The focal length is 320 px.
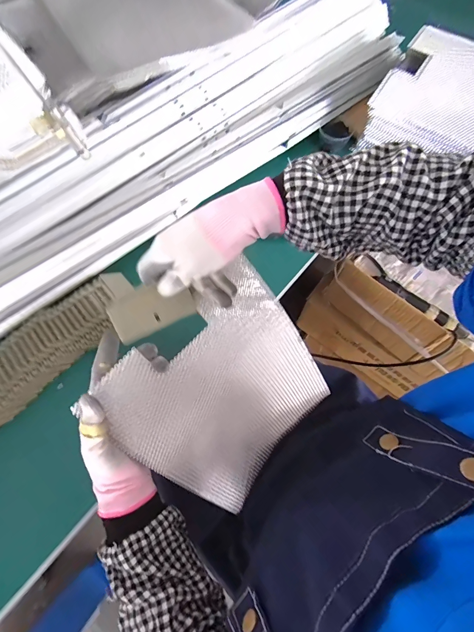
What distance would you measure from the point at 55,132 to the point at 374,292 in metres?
0.628

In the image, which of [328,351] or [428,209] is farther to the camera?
[328,351]

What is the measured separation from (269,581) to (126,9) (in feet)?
2.515

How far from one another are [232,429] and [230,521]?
171 millimetres

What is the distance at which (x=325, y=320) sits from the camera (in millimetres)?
880

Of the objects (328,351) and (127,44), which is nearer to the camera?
(127,44)

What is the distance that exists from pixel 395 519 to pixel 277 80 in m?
0.724

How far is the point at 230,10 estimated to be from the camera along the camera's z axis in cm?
50.4

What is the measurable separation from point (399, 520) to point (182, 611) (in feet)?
0.836

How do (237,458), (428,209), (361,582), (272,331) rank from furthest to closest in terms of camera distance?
(237,458) > (272,331) > (428,209) > (361,582)

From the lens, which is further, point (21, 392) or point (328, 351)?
point (328, 351)

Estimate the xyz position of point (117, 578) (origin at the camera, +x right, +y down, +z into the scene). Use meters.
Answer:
(-0.127, 0.279, 0.339)

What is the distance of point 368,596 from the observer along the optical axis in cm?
20.1

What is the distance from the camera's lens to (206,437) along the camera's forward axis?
0.442 metres

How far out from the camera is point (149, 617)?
31.5 centimetres

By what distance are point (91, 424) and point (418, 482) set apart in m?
0.290

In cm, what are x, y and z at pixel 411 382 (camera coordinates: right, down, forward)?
(45.7, 17.5, 83.5)

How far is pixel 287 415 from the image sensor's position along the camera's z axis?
528 mm

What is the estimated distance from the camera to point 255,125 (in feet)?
1.885

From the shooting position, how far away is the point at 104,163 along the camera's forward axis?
0.496 metres

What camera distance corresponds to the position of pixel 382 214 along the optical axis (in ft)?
0.967

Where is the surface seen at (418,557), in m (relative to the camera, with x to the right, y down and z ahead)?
(0.114, 0.151, 0.200)

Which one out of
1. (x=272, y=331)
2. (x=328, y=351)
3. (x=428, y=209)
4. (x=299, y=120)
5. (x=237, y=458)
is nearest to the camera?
(x=428, y=209)
